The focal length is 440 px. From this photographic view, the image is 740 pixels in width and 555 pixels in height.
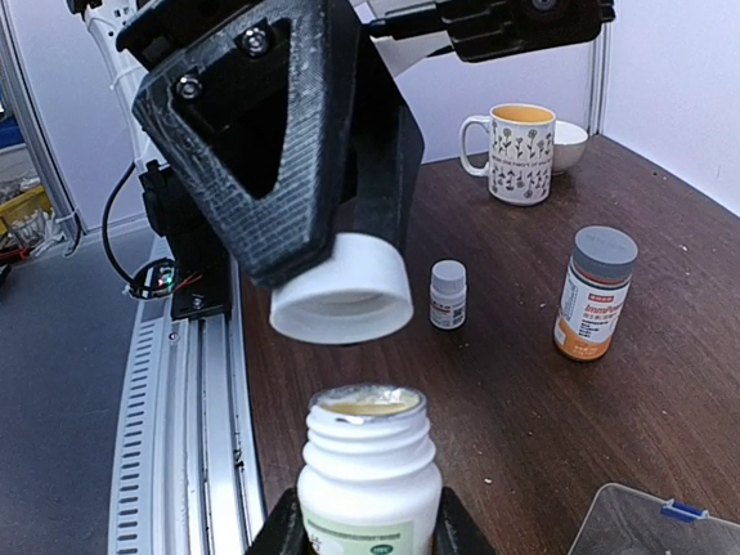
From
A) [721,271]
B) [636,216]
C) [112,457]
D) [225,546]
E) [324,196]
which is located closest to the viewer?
[324,196]

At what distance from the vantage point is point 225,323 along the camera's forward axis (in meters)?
0.434

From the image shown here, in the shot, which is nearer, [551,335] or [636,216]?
[551,335]

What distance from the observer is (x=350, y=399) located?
75 mm

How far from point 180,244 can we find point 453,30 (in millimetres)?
421

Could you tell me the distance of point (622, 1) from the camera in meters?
0.610

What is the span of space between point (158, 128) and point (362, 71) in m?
0.062

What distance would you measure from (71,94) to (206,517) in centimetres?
61.4

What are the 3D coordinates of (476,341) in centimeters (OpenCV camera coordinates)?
(9.6, 5.8, 38.3)

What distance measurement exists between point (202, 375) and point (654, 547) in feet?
1.282

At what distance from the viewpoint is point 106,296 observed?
49.0 cm

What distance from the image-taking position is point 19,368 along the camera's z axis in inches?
15.58

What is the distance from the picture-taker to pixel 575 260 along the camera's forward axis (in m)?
0.309

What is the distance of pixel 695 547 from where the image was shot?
0.182 meters

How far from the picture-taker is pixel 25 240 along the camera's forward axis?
615 mm

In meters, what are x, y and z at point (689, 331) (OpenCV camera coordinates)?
(0.316, 0.054, 0.351)

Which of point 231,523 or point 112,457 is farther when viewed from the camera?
point 112,457

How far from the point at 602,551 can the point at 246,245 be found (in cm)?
28.4

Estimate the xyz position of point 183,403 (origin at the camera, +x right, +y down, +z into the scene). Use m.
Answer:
(-0.165, 0.112, 0.352)

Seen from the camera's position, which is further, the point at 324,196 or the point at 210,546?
the point at 210,546

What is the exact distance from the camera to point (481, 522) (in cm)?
25.3

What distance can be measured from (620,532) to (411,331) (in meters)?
0.251

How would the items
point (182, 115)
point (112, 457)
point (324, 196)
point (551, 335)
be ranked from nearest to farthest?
point (324, 196)
point (182, 115)
point (112, 457)
point (551, 335)
